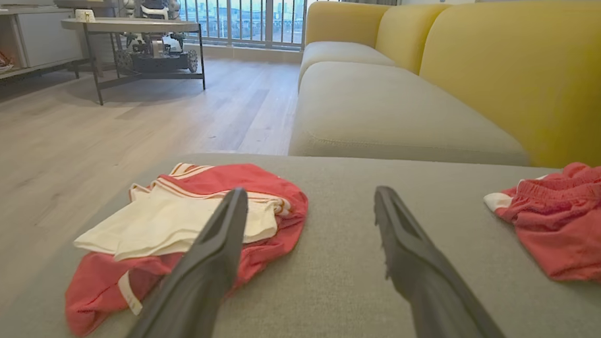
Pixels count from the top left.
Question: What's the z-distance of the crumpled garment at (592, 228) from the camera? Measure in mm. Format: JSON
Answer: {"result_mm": 280}

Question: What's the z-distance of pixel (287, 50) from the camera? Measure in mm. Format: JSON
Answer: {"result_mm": 4000}

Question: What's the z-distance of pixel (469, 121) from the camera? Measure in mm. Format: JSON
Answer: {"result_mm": 845}

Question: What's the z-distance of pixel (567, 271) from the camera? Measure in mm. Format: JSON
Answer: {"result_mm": 284}

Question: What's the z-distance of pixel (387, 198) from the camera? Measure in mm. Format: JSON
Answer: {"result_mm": 99}

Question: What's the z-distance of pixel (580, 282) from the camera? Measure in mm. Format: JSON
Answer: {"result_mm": 289}

